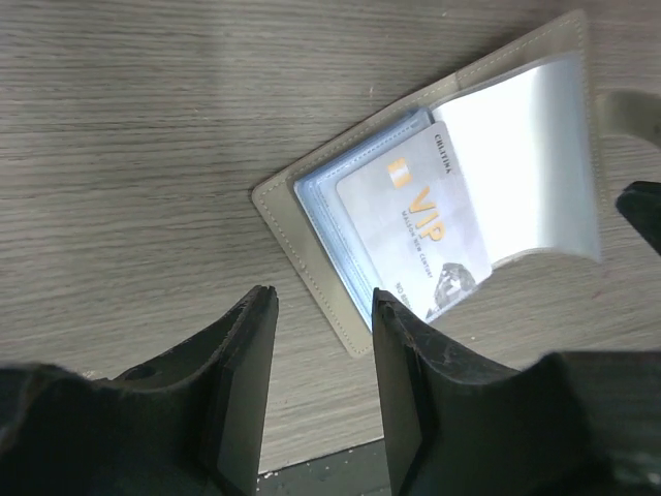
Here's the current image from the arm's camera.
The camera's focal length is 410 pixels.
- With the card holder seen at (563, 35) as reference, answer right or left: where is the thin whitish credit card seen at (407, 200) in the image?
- left
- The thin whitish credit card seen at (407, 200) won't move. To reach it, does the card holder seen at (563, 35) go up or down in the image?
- down
